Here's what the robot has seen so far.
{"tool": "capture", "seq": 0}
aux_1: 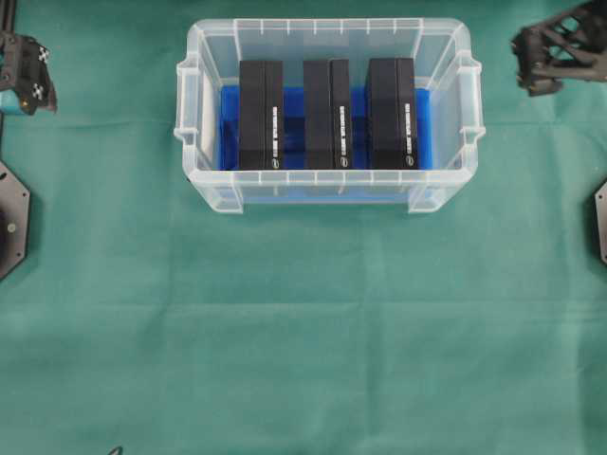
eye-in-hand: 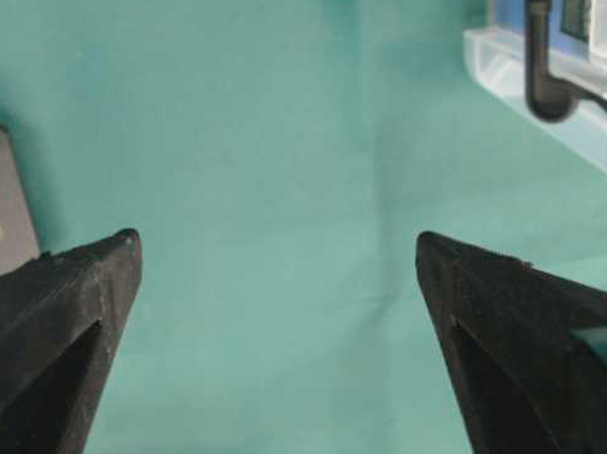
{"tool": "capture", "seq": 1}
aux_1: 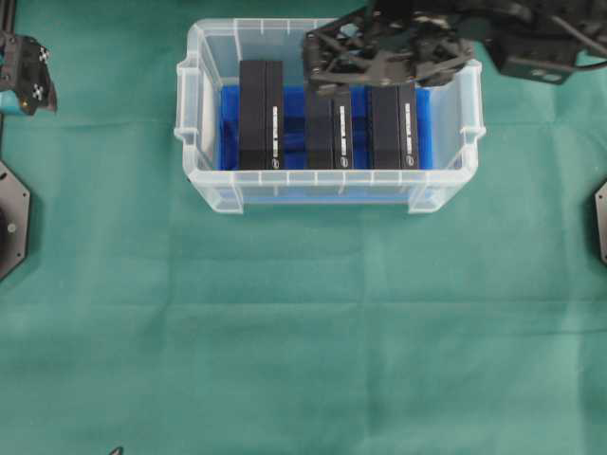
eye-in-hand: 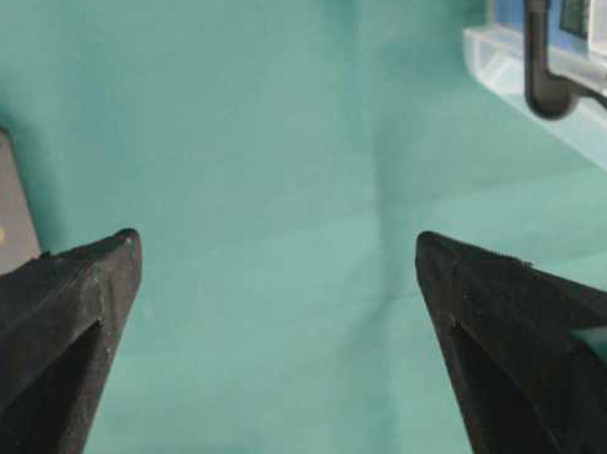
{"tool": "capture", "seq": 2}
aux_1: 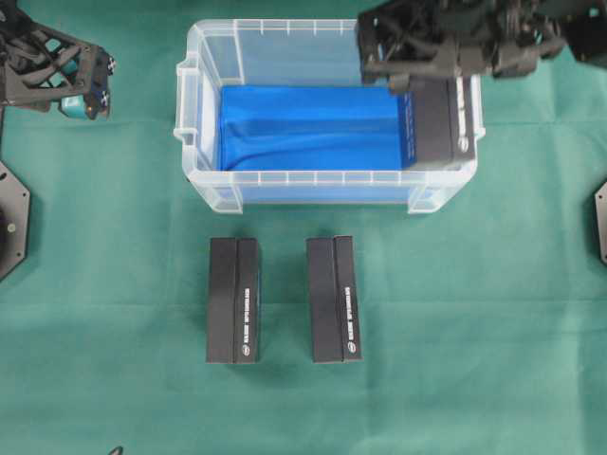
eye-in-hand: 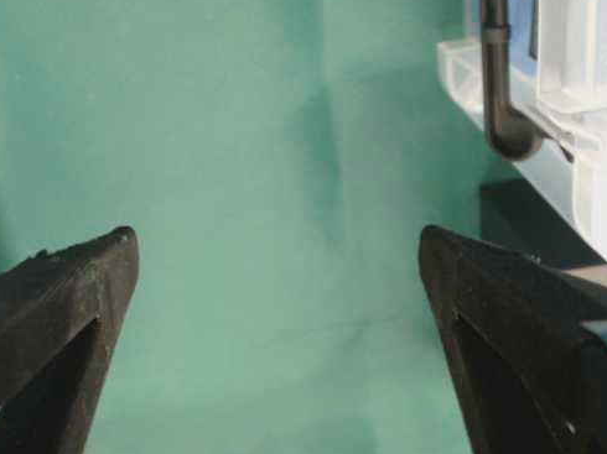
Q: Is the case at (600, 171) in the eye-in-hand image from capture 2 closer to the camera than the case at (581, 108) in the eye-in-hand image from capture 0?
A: Yes.
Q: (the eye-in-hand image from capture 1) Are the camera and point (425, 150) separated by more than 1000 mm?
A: No.
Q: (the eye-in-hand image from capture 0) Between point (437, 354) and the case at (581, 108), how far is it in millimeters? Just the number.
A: 225
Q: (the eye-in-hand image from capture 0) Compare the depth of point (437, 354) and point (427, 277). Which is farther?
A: point (437, 354)
